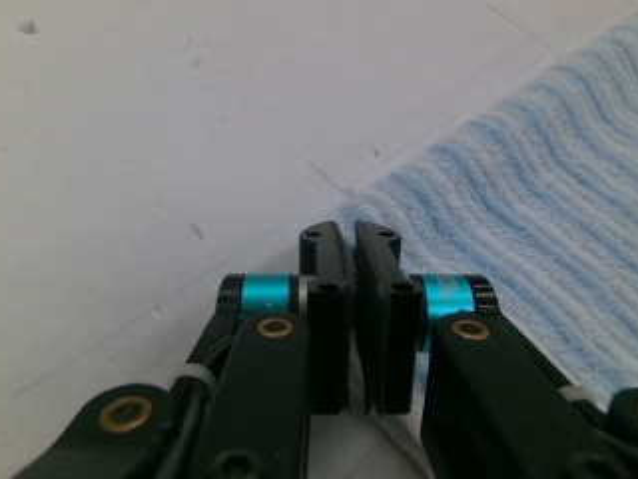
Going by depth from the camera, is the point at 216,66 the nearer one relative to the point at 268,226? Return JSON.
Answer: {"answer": false}
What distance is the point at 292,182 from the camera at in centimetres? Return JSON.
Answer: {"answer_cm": 13.4}
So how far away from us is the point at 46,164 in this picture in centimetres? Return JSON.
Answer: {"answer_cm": 12.0}
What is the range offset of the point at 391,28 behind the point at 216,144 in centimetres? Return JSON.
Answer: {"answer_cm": 5.5}
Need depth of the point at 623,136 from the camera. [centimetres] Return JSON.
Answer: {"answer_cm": 16.3}
